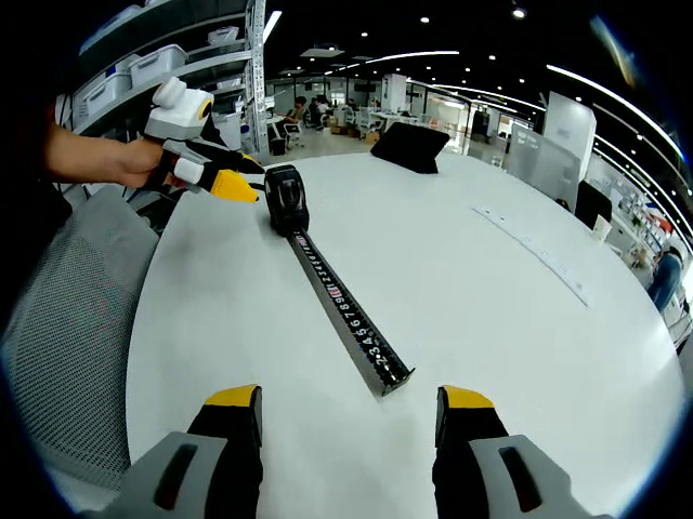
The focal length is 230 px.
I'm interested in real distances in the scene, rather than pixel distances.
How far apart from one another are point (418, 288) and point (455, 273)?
2.21 inches

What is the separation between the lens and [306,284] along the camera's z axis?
22.8 centimetres

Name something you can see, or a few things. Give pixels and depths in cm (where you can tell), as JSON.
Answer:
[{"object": "blade", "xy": [343, 315], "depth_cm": 18.9}, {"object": "hook", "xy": [395, 382], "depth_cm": 14.4}, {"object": "grey mesh chair", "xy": [65, 357]}]

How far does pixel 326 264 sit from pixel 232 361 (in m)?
0.134

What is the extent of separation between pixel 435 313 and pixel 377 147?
1.985 ft

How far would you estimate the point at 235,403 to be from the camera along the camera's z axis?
0.081 metres

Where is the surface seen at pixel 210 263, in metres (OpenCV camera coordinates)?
(-0.177, -0.017, 0.254)

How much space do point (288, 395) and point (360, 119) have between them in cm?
499.9

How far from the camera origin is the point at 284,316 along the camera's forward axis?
0.656ft

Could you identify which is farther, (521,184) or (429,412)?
(521,184)

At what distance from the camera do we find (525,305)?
0.685ft

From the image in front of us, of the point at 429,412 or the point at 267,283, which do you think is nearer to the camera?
the point at 429,412

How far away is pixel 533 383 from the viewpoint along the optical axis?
14.3 cm

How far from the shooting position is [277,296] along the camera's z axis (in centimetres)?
21.7

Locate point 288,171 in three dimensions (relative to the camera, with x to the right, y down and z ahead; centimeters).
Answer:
(-7.9, -13.7, 26.9)

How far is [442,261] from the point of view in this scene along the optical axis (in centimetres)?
25.8

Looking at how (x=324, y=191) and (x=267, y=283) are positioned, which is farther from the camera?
(x=324, y=191)

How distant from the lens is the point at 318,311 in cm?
20.4
